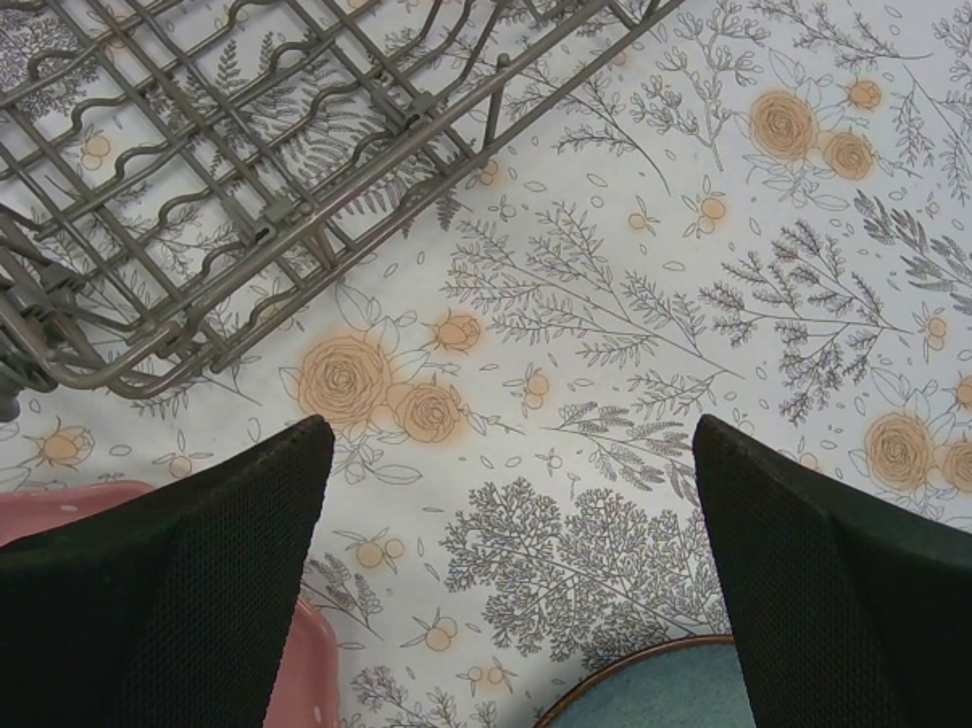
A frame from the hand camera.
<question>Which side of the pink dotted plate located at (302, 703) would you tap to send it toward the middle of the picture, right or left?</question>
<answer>left</answer>
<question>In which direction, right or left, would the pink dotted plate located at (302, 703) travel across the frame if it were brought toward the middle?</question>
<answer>right</answer>
